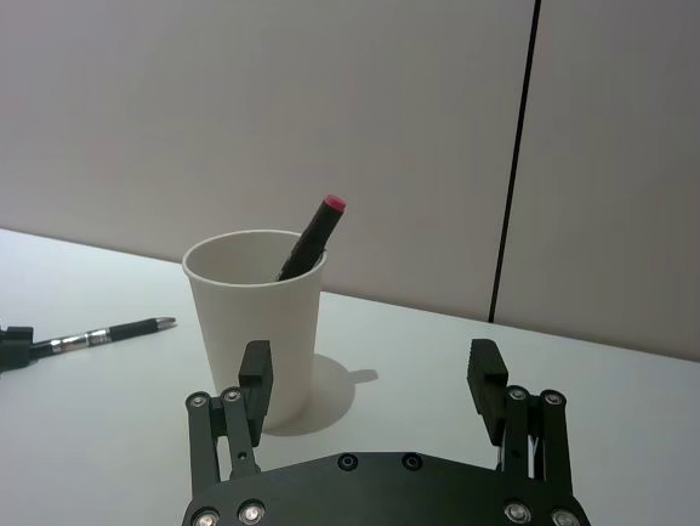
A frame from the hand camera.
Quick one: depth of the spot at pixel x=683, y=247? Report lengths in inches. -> 14.5
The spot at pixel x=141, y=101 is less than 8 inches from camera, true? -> no
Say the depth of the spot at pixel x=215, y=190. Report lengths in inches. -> 19.6
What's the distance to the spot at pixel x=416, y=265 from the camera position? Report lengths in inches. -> 17.9
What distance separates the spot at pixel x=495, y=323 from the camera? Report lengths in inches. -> 17.7
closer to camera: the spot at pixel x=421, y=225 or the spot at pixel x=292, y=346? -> spot at pixel x=292, y=346
